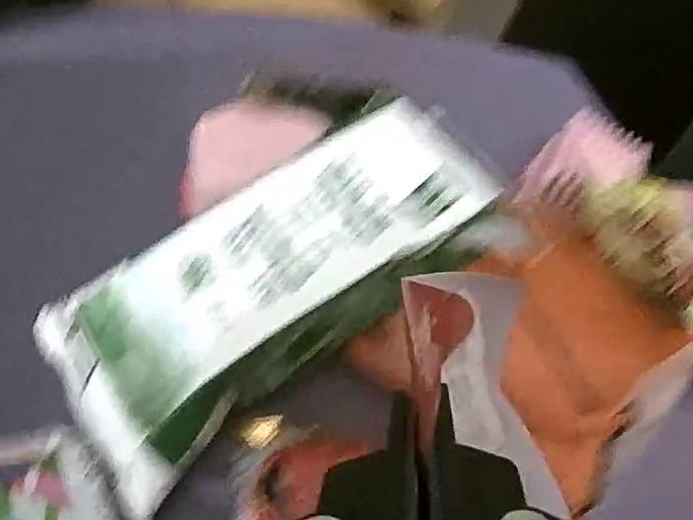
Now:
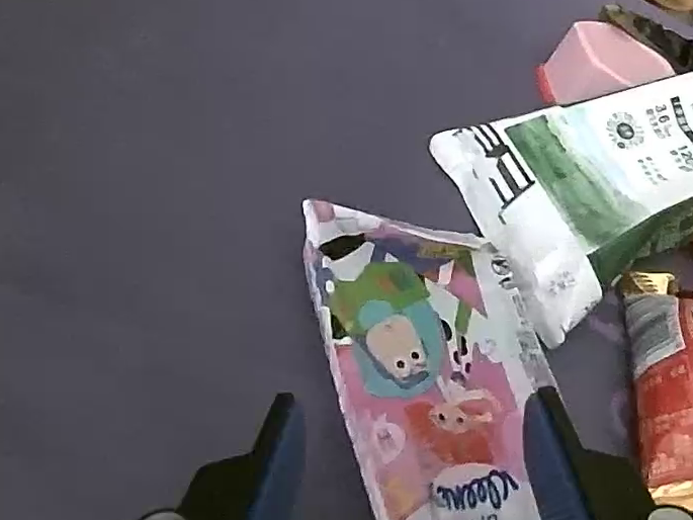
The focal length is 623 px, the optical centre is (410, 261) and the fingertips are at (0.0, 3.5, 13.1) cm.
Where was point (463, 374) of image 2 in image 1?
out of view
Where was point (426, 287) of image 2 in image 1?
[10, 501]
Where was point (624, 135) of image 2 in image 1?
[194, 279]
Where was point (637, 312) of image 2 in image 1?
[238, 472]
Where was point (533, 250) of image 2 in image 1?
[109, 437]
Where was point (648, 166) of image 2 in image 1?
[218, 314]
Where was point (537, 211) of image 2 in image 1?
[101, 399]
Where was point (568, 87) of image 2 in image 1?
[198, 197]
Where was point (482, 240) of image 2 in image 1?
[70, 430]
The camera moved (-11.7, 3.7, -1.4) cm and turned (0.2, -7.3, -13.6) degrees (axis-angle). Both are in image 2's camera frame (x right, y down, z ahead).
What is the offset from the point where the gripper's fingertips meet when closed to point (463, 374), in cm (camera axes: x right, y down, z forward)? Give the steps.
In image 1: out of view, so can't triangulate
Depth ≈ 15.7 cm
Right of the camera = (x - centre x) * depth / focal length = (463 - 410) * 15.7 / 623 = 1.3 cm
Down from the camera = (y - centre y) * depth / focal length = (374 - 261) * 15.7 / 623 = 2.8 cm
Offset = (right, down, depth) - fingertips = (1.3, 2.8, 15.7) - (0.0, 3.5, 13.1) = (1.3, -0.7, 2.6) cm
Between the fingers? no
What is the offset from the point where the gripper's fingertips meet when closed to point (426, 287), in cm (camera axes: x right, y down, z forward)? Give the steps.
In image 1: (10, 501)
Lens distortion: too large to triangulate
Depth ≈ 16.8 cm
Right of the camera = (x - centre x) * depth / focal length = (426 - 410) * 16.8 / 623 = 0.4 cm
Down from the camera = (y - centre y) * depth / focal length = (287 - 261) * 16.8 / 623 = 0.7 cm
Offset = (right, down, depth) - fingertips = (0.4, 0.7, 16.8) - (0.0, 3.5, 13.1) = (0.4, -2.8, 3.7) cm
Between the fingers? no
